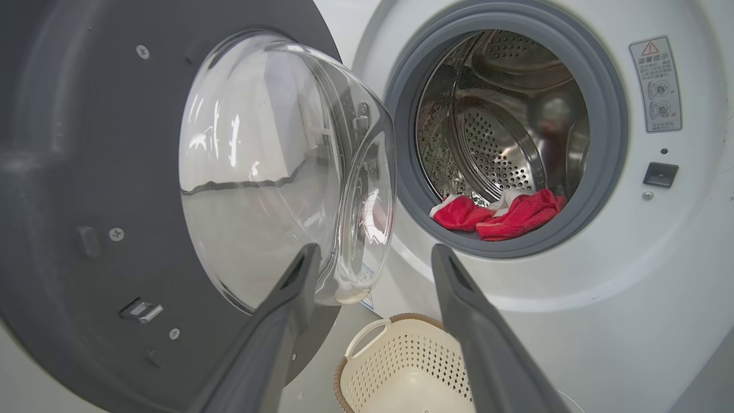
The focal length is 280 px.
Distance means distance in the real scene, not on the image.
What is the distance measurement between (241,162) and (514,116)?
64.4cm

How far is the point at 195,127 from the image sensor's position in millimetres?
181

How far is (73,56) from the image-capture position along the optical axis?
0.401 feet

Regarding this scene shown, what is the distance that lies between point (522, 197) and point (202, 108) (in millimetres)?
436

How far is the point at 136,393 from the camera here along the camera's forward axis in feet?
0.51

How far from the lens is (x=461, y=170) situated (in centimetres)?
73.1

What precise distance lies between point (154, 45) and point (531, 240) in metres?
0.42

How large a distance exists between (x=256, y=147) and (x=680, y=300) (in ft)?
1.33

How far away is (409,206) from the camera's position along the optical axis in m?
0.50

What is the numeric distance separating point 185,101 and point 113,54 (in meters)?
0.04

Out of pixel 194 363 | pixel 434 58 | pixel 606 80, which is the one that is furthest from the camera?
pixel 434 58

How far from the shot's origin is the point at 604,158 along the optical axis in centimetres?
27.1

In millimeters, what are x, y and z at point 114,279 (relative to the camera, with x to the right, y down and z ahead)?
(-132, 39, 143)

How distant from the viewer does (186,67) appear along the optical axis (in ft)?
0.58

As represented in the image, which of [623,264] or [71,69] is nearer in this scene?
[71,69]

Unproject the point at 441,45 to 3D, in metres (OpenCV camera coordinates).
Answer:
(0.098, -0.208, 0.363)

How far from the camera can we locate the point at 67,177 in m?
0.12

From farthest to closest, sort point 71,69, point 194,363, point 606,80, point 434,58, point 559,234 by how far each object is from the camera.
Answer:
point 434,58
point 559,234
point 606,80
point 194,363
point 71,69

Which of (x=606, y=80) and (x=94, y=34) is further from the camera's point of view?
(x=606, y=80)

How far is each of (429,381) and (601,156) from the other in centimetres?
48.5

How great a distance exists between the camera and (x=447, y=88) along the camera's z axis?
64.8 centimetres

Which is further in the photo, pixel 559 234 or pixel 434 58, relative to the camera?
pixel 434 58

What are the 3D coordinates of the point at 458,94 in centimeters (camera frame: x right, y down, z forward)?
(22.3, -26.6, 67.6)
